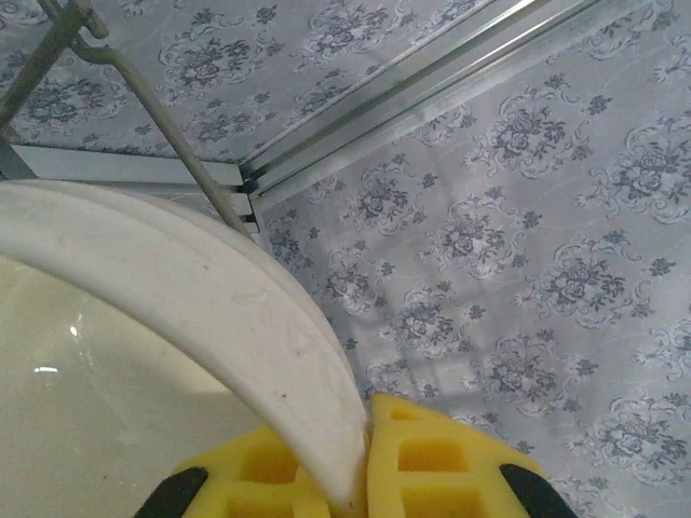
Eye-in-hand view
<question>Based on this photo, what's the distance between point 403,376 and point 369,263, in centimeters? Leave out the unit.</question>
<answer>10.8</answer>
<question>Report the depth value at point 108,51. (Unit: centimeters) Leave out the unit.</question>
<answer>11.7</answer>
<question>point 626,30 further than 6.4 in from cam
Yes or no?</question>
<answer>yes</answer>
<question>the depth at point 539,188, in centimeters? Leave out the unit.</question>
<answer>30.8</answer>
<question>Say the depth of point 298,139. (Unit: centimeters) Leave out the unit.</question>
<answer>37.4</answer>
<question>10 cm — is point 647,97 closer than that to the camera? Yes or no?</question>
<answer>no</answer>
